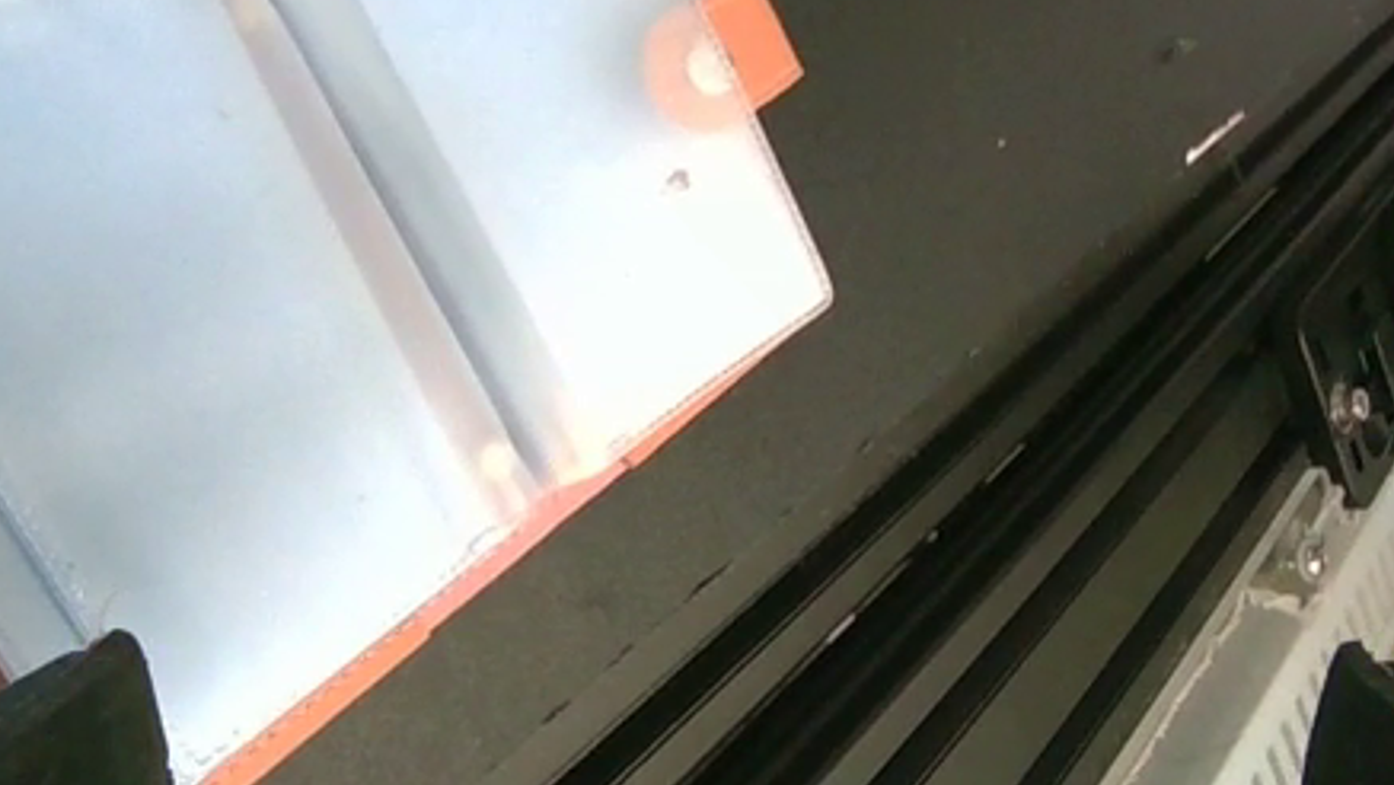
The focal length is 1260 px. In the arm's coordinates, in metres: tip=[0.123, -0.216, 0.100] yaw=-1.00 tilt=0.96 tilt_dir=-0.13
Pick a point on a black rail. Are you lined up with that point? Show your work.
Black rail: at (984, 566)
Where the gripper would land, going straight down: (283, 665)
Error right in the image ≈ 0.160 m
Error up in the image ≈ 0.015 m
Image right, in the arm's axes = (cos(yaw), sin(yaw)) = (cos(-1.00), sin(-1.00)) = (0.540, -0.841)
Image up, in the arm's axes = (-sin(yaw), cos(yaw)) = (0.841, 0.540)
Move = error right × image right + error up × image up = 0.160 × (0.540, -0.841) + 0.015 × (0.841, 0.540) = (0.099, -0.126) m
Goal = tip + move = (0.123, -0.216) + (0.099, -0.126) = (0.222, -0.342) m
Distance to move = √(0.099² + (-0.126)²) = 0.160 m
Lined up (within 0.02 m)? 0.160 ≥ 0.02, so no
